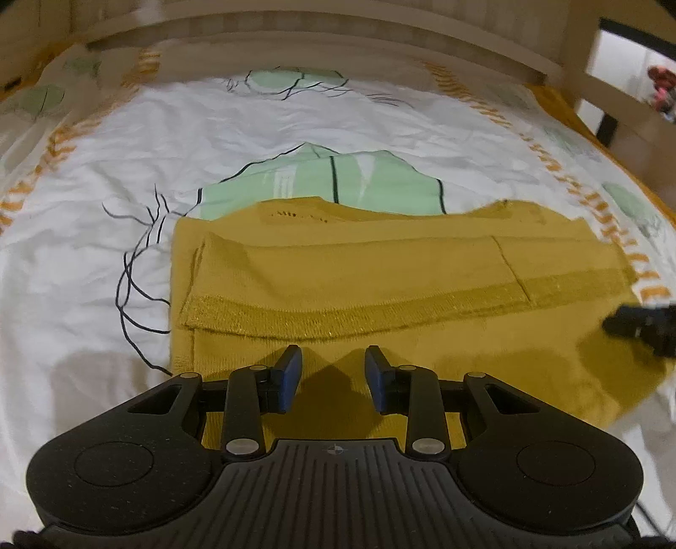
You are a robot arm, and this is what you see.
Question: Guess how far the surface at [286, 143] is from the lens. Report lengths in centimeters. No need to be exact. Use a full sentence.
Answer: Looking through the camera, the surface at [286, 143] is about 35 cm away.

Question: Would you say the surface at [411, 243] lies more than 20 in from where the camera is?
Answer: No

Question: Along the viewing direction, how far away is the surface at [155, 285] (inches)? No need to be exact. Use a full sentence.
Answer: The distance between the lens and the surface at [155, 285] is 8 in.

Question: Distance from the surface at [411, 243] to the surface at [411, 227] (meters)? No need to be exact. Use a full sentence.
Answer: The 3D distance between the surface at [411, 227] and the surface at [411, 243] comes to 0.03 m.

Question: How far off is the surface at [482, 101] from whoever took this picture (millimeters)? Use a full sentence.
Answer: The distance between the lens and the surface at [482, 101] is 624 mm.

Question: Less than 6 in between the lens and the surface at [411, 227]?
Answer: No

